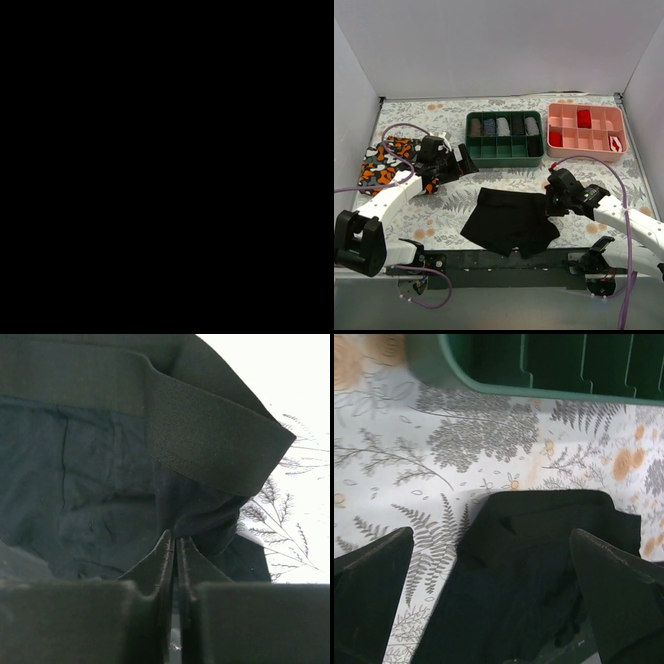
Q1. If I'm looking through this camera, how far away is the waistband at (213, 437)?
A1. 14.3 cm.

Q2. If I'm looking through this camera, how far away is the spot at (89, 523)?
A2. 22.2 cm.

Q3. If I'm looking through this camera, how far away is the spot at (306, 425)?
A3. 14.6 cm.

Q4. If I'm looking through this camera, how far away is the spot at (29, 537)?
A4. 26.8 cm.

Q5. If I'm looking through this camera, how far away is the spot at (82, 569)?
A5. 26.1 cm.

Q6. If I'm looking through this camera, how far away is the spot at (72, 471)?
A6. 21.8 cm.

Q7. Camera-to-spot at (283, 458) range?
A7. 15.8 cm.

